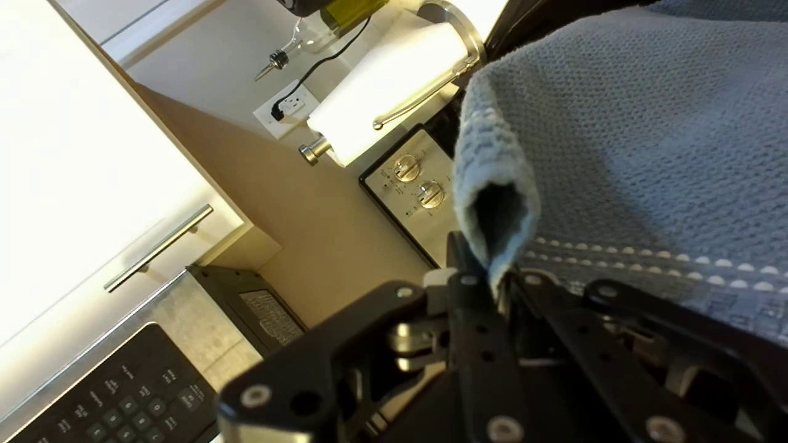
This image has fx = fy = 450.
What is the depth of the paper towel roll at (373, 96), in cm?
75.3
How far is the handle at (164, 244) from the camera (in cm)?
51.1
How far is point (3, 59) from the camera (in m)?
0.59
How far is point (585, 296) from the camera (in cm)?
12.3
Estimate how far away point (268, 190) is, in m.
0.92
